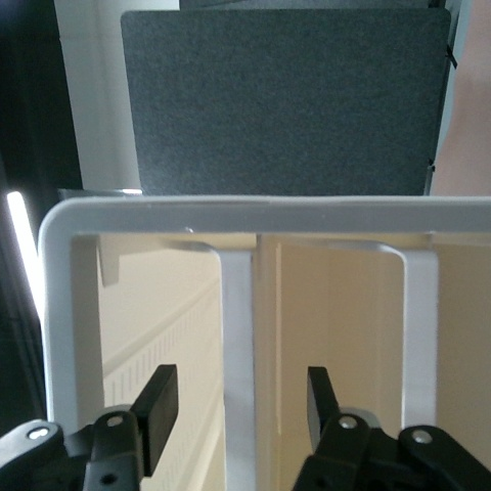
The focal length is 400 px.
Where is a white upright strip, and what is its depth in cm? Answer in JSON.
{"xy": [238, 327], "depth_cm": 14.5}
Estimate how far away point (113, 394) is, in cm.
17.5
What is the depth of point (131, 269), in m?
0.193
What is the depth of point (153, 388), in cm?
13.8
